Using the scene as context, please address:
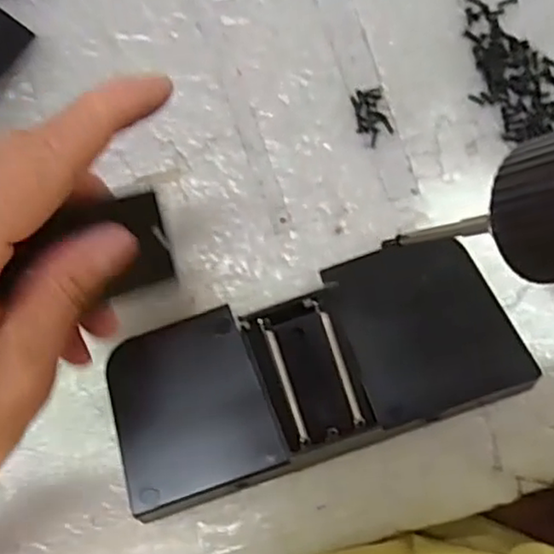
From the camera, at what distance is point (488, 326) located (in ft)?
0.89

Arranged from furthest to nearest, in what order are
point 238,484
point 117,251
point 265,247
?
point 265,247, point 238,484, point 117,251

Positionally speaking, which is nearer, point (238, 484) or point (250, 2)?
point (238, 484)

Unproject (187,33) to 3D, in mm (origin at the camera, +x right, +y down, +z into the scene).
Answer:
(-40, -105, 295)

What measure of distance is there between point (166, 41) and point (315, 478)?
0.20 m

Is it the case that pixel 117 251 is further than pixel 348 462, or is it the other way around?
pixel 348 462

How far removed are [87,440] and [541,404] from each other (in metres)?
0.19

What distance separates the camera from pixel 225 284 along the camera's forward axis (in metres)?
0.28

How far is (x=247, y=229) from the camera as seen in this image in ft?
0.94

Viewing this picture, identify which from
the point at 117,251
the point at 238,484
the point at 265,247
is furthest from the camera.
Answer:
the point at 265,247

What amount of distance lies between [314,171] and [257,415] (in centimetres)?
10.7

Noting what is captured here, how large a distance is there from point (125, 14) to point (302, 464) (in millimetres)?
207

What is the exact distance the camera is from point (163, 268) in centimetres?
21.0

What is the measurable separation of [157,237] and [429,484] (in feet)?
0.52

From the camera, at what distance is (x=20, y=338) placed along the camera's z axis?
0.17 meters

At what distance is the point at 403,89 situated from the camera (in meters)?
0.30

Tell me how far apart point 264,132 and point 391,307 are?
93 mm

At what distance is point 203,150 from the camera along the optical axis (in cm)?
28.8

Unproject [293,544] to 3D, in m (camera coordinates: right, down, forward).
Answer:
(0.007, 0.111, 0.264)

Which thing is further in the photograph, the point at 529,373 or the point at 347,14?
the point at 347,14

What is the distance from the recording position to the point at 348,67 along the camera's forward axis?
0.972 ft

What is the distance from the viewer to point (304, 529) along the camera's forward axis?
0.872ft

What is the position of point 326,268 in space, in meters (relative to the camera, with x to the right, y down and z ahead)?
(0.020, -0.003, 0.283)
